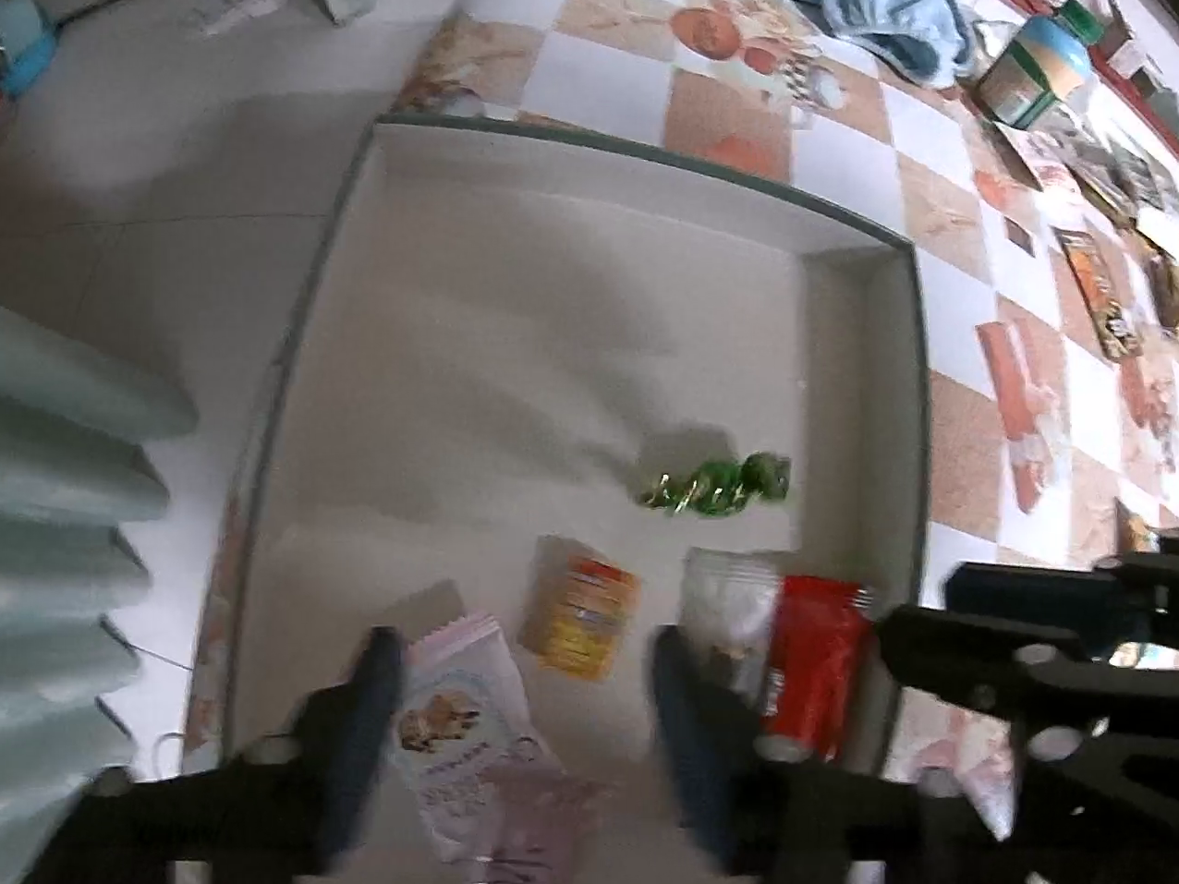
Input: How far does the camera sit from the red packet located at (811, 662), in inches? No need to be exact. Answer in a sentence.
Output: The red packet located at (811, 662) sits 7 in from the camera.
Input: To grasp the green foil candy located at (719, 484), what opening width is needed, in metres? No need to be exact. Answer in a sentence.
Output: The width of the green foil candy located at (719, 484) is 0.02 m.
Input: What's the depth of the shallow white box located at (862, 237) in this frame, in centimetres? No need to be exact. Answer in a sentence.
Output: From the viewpoint of this photo, the shallow white box located at (862, 237) is 18 cm away.
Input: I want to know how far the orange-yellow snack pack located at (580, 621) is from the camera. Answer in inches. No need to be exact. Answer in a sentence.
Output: The camera is separated from the orange-yellow snack pack located at (580, 621) by 7 in.
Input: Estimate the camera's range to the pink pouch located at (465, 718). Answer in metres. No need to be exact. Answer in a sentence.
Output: Seen from the camera, the pink pouch located at (465, 718) lies at a depth of 0.16 m.
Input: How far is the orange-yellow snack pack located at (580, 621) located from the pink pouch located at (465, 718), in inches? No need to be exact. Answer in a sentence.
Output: The estimated distance from the pink pouch located at (465, 718) to the orange-yellow snack pack located at (580, 621) is 2 in.
